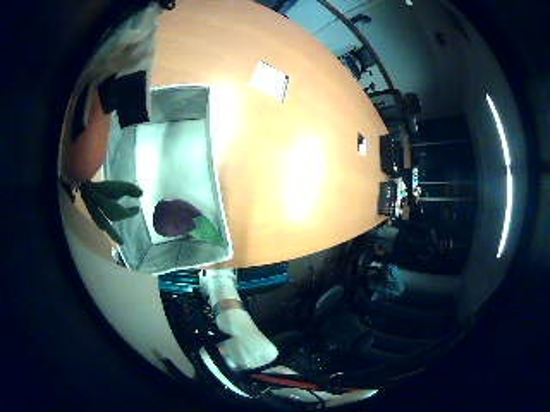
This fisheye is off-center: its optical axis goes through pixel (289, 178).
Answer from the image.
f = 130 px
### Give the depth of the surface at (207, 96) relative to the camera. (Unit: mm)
About 210 mm

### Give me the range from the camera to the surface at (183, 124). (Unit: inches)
About 10.7 in

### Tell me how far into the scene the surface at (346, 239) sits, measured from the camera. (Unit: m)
About 0.745 m

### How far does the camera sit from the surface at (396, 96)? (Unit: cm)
About 223.4 cm

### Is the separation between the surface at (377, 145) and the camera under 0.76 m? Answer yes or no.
No

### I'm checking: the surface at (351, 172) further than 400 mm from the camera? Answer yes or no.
Yes

